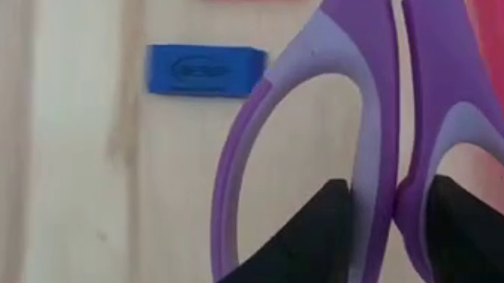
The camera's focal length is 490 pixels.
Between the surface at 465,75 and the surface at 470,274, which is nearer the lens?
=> the surface at 470,274
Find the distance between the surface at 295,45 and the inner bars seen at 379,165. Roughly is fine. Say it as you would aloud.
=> three centimetres
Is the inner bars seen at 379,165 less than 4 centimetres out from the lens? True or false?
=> false
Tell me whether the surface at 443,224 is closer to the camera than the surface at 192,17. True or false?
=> true
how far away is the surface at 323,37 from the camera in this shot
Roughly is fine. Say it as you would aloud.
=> ten centimetres
